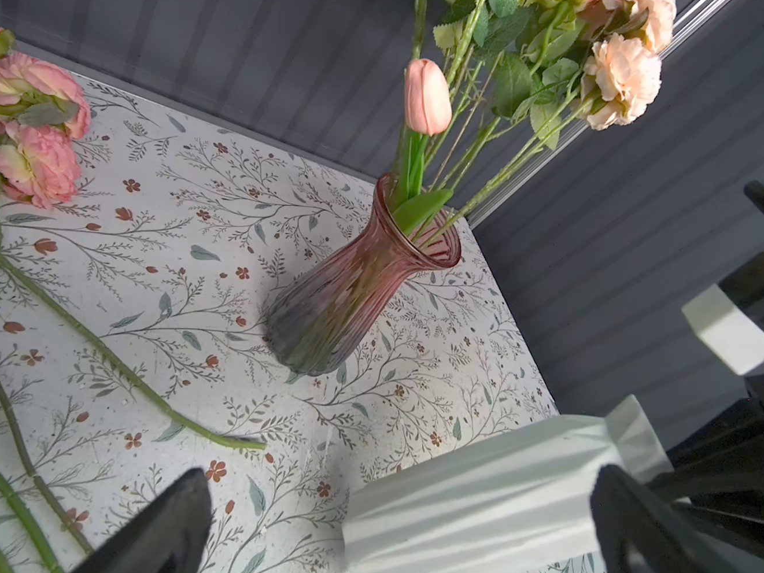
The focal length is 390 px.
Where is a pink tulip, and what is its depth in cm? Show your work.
Position in the image: (425, 83)
Endpoints: (405, 97), (449, 97)
Size in pixels = 449 - 405 = 44 px
True size: about 3.0 cm
Depth = focal length * true size / size in pixels = 390 * 3.0 / 44 = 26.6 cm
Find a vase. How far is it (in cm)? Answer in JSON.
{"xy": [321, 317], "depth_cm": 37.5}
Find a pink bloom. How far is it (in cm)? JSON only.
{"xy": [36, 160], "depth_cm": 32.6}
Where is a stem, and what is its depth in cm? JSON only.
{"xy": [5, 567], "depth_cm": 22.6}
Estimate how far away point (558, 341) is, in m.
0.849
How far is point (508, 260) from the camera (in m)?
0.959
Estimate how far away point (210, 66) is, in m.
0.540
